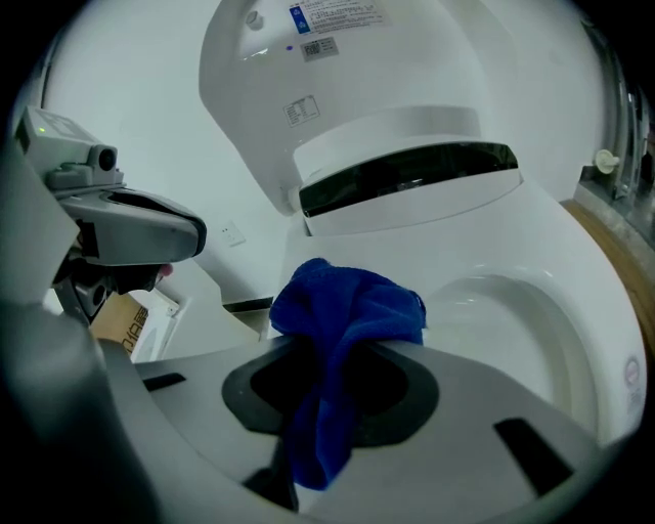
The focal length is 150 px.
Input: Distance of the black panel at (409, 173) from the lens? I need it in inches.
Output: about 5.5 in
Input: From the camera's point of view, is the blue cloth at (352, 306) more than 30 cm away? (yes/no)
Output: no
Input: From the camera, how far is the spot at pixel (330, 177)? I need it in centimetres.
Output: about 17.2 cm
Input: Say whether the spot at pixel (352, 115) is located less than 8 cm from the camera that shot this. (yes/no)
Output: no
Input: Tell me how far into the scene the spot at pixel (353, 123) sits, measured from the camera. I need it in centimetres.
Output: about 17.7 cm
